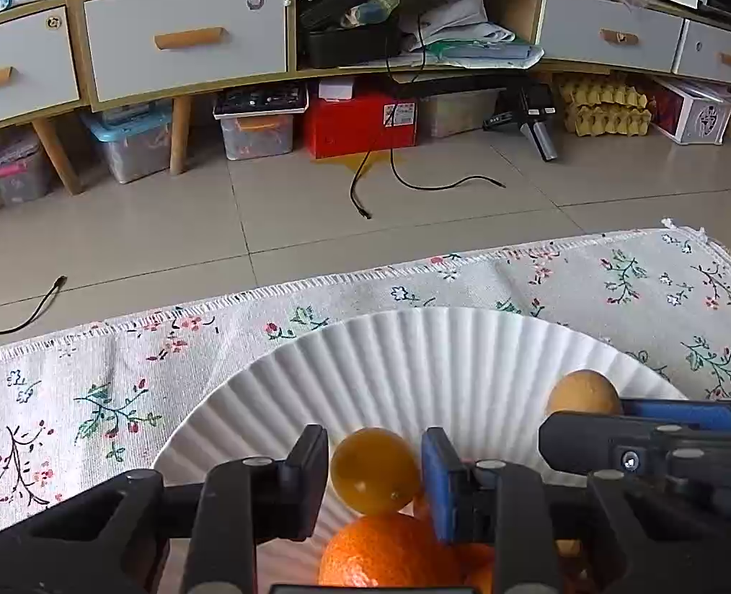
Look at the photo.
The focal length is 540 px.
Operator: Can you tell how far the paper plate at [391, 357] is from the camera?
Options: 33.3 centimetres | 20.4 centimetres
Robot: 20.4 centimetres
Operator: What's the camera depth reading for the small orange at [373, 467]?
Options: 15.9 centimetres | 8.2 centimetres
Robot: 15.9 centimetres
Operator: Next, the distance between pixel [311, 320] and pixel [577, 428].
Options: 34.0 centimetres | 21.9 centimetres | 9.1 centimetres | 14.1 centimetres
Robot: 14.1 centimetres
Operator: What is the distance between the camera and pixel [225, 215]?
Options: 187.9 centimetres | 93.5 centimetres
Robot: 93.5 centimetres
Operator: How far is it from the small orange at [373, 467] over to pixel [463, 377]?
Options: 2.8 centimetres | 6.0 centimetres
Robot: 6.0 centimetres
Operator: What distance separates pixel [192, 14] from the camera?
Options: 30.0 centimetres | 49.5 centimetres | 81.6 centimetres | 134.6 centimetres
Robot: 81.6 centimetres
